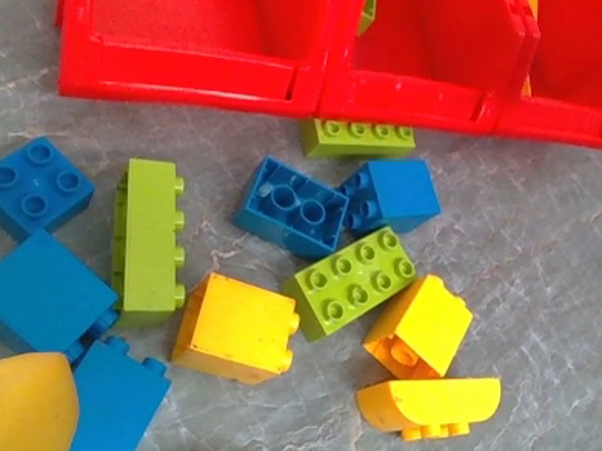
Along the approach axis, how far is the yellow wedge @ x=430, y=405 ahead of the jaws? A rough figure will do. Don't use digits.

Twelve centimetres

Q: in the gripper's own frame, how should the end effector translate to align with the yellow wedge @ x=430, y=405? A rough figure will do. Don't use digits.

Right three centimetres, down fourteen centimetres

